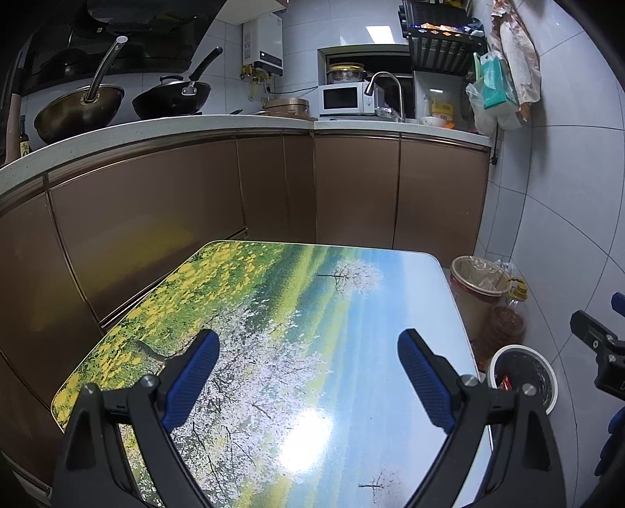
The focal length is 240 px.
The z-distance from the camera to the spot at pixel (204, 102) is 72.5 centimeters.
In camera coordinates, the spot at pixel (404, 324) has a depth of 32.8 centimeters.
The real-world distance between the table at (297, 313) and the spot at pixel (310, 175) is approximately 99.0 centimeters.
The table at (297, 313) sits 36.6 centimeters from the camera.
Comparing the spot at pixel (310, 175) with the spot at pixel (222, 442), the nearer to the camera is the spot at pixel (222, 442).
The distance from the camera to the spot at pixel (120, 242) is 39.5 centimeters.
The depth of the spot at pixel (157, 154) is 42.7 centimeters.
